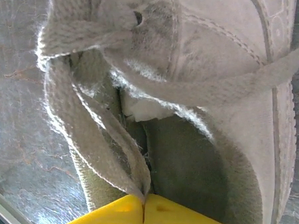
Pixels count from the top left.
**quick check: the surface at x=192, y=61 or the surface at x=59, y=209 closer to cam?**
surface at x=192, y=61

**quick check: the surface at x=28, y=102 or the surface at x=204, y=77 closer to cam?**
surface at x=204, y=77

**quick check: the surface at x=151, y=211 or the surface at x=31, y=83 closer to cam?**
surface at x=151, y=211

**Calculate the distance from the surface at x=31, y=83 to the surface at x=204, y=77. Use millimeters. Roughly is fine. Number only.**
229

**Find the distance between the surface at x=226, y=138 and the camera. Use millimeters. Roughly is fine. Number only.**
77

